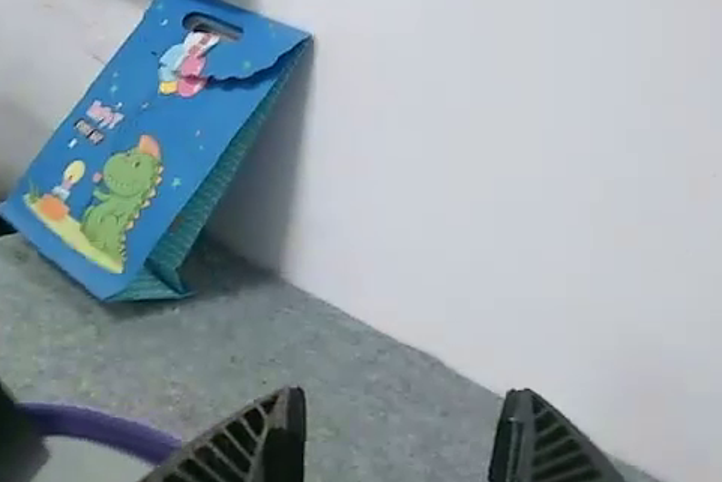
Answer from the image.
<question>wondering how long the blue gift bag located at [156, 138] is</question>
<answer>I'd put the blue gift bag located at [156, 138] at 266 mm.</answer>
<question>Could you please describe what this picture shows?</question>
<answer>A blue paper bag with a cartoon dinosaur design leans against a white wall on a grey surface, with two dark gripper fingers and part of a purple curved object visible at the bottom.</answer>
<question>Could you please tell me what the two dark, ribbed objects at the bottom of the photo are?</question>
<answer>They are the fingers of the gripper.</answer>
